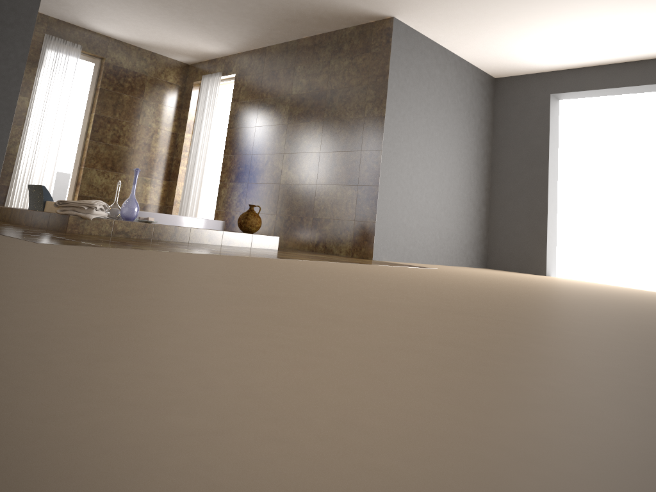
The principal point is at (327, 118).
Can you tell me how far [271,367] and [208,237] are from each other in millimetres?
4187

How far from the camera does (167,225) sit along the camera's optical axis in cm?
442

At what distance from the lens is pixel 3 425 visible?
41 centimetres

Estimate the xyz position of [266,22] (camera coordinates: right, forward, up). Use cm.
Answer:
(-71, 639, 111)

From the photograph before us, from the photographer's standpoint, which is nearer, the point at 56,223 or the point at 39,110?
the point at 56,223

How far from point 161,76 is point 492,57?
4616mm

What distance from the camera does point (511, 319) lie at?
4.86ft

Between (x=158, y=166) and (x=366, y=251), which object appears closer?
(x=366, y=251)

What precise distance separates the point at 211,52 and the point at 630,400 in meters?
7.38

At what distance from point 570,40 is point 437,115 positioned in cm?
162

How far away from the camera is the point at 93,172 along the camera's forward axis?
723 centimetres

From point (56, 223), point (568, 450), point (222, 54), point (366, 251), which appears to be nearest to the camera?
point (568, 450)

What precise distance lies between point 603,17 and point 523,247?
9.50 feet

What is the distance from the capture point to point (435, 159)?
6.25 m

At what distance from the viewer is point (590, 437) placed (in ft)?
1.76

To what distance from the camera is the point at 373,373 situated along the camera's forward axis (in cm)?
70

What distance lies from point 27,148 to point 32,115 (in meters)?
0.40

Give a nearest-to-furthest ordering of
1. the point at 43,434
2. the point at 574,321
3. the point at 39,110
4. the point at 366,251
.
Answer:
the point at 43,434 → the point at 574,321 → the point at 366,251 → the point at 39,110

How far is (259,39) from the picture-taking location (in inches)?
275

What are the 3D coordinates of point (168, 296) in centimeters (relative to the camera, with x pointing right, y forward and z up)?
(-35, 120, -39)

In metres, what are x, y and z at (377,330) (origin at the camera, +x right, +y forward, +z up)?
(0.09, 1.05, -0.40)

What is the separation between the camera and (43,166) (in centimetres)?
676
